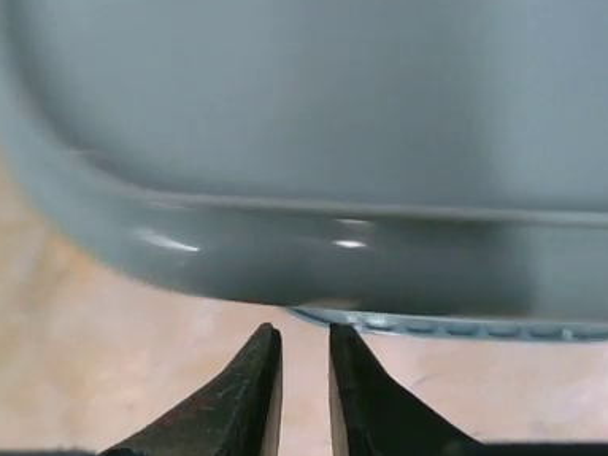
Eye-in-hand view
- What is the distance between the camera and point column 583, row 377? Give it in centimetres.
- 22.5 centimetres
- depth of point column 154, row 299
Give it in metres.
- 0.257 metres
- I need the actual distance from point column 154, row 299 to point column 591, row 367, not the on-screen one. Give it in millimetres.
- 172 millimetres
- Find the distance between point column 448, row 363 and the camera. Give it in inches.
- 9.2 inches
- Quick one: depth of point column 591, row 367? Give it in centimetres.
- 22.4 centimetres
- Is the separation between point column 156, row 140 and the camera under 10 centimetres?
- nope
